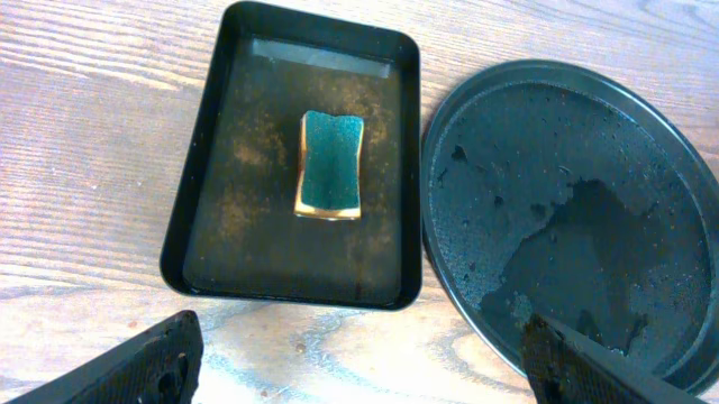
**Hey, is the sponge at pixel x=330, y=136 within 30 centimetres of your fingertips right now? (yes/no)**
yes

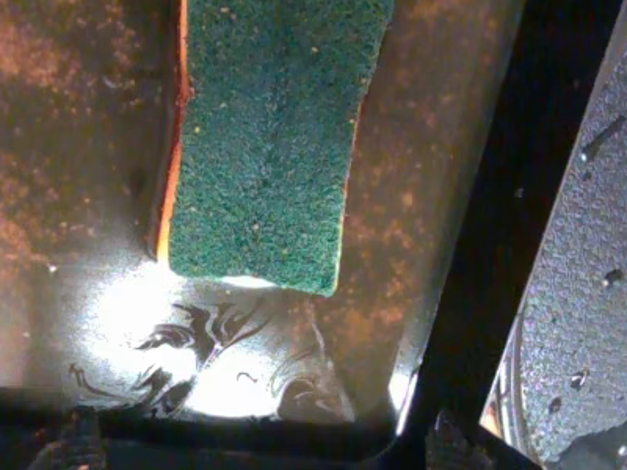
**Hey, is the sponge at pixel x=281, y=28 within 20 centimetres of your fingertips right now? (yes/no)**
yes

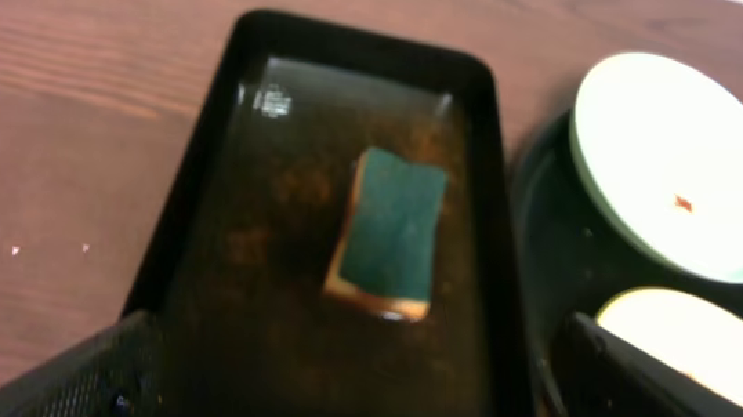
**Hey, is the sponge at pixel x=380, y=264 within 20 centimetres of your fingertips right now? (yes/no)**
yes

